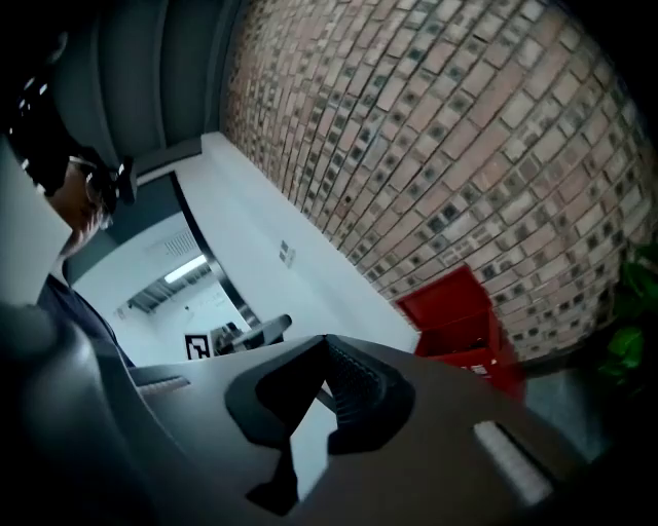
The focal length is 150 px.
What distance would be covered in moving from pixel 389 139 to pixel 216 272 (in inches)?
36.88

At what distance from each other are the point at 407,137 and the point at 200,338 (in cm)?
67.9

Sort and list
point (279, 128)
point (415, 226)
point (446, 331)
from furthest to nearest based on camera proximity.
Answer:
point (279, 128) → point (446, 331) → point (415, 226)

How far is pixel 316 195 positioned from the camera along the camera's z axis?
0.726m

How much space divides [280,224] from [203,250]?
1.513 feet

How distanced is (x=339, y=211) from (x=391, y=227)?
244mm

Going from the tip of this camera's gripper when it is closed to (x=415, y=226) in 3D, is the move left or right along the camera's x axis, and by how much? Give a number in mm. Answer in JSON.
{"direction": "right", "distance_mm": 311}

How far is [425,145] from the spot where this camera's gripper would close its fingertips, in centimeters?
53.5

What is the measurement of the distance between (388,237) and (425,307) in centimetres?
36.4

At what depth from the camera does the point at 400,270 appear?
2.037 feet

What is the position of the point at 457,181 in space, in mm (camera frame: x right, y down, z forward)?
(366, -224, 338)

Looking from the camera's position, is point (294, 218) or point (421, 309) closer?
point (421, 309)

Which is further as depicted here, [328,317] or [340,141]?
[328,317]

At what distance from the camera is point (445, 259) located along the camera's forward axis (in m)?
0.468

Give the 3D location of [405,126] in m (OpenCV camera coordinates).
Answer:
(0.230, -0.395, 0.347)

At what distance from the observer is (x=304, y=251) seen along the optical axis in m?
0.820

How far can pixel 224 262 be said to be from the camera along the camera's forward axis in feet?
2.457

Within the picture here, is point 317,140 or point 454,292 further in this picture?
point 317,140

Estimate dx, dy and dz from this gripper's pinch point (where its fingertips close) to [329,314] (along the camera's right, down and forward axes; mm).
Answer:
(17, 248, 722)

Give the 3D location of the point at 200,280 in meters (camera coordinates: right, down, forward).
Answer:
(-3.026, 0.495, 3.111)

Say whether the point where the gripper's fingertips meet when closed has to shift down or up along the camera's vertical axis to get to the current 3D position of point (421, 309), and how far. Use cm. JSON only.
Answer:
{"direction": "down", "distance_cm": 17.6}

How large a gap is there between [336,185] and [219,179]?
98.4 cm

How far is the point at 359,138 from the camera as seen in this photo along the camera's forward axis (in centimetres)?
45.4

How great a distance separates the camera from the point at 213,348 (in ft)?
0.616

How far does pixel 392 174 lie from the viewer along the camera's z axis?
454 mm

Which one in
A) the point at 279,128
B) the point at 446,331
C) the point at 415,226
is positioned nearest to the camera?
the point at 415,226

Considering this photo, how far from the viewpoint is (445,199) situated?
38.4 cm
